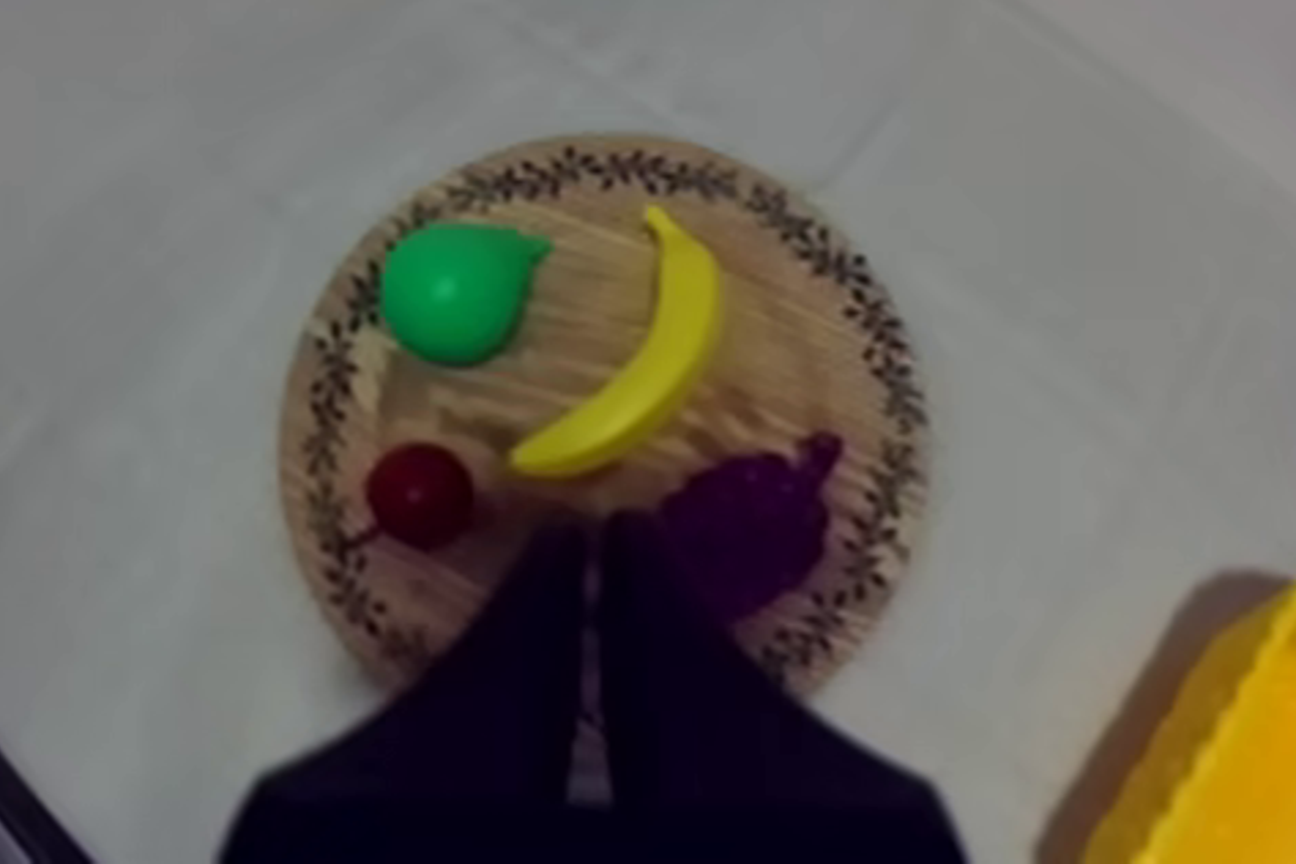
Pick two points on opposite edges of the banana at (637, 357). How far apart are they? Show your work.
Real size: about 12.5 cm
Endpoints: (572, 475), (701, 243)
Size in pixels = sqrt((701 - 572)^2 + (475 - 243)^2) = 265 px
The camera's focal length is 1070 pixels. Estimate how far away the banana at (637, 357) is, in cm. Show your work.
Depth = focal length * real size / size in pixels = 1070 * 12.5 / 265 = 50.5 cm
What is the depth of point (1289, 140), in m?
0.53
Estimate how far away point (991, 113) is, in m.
0.56
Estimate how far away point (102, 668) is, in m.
0.46
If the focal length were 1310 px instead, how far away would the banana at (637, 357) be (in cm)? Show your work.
Depth = focal length * real size / size in pixels = 1310 * 12.5 / 265 = 61.8 cm
